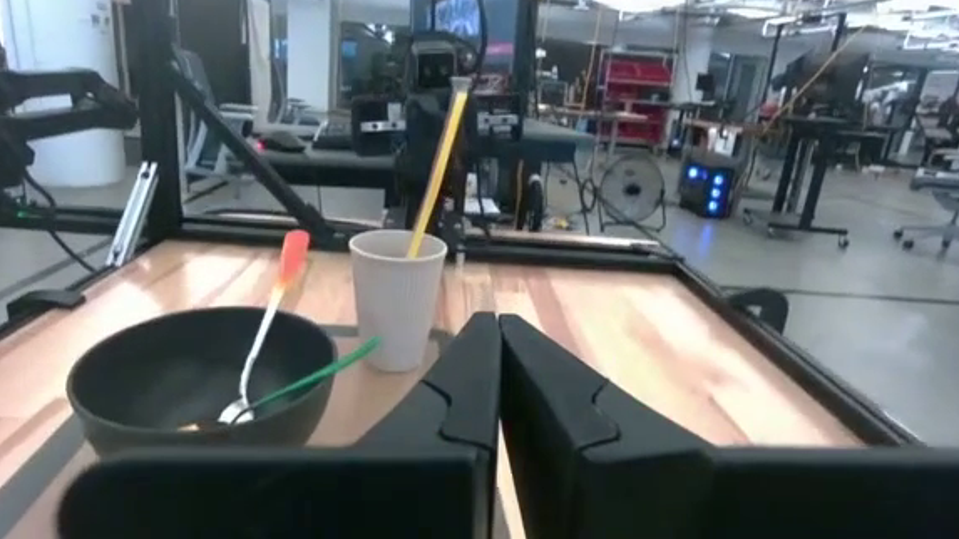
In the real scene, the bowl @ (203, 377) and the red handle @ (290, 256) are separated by 10.4 cm, point to point.
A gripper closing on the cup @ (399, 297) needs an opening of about 6.8 cm.
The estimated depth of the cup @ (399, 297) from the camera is 43.4 cm.
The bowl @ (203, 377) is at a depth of 37.1 cm.
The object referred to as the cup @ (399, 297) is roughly 12.5 cm long.
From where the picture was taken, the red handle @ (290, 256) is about 41.3 cm away.
